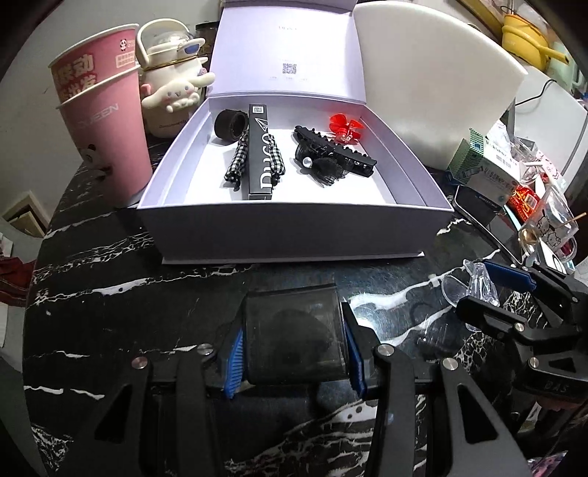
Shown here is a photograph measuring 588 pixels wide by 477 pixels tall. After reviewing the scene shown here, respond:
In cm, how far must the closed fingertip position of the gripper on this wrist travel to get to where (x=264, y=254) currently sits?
4.6

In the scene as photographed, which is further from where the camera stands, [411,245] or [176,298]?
[411,245]

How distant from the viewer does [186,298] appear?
0.470 ft

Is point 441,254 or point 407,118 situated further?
point 407,118

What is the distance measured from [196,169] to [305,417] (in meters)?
0.248

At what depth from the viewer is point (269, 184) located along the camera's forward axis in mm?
172

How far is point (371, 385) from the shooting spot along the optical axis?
0.065m

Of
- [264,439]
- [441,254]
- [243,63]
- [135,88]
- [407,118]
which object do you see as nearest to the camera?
[264,439]

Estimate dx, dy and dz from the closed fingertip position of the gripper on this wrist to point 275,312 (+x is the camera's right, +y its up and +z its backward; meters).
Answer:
(-0.007, 0.007, 0.037)

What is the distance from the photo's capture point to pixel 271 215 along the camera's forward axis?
0.129m

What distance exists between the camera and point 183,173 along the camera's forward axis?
18.5 centimetres

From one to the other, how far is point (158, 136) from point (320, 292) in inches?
12.82

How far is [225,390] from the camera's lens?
0.064 m

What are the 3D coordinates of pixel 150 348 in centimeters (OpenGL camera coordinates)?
(-9.5, -6.7, -11.8)

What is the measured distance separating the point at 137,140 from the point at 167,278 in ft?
0.435

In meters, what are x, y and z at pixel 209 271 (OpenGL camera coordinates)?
(-0.061, -0.017, -0.157)

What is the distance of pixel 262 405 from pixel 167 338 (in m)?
0.074

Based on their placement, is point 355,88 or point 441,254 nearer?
point 441,254

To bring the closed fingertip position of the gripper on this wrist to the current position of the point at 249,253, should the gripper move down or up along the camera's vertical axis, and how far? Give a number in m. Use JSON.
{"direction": "up", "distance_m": 0.031}

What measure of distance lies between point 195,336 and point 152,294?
4.8 centimetres

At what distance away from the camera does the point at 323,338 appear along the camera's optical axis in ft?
0.288

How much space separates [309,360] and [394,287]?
109mm

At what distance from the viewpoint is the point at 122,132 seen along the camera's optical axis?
13.1 cm

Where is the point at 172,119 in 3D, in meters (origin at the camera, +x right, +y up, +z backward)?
(-0.161, 0.173, -0.236)

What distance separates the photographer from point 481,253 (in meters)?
0.197

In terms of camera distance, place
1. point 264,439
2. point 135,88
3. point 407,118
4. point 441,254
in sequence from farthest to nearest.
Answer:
point 407,118 → point 441,254 → point 135,88 → point 264,439

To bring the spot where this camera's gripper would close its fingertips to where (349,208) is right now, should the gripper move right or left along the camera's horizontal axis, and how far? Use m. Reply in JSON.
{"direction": "right", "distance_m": 0.034}
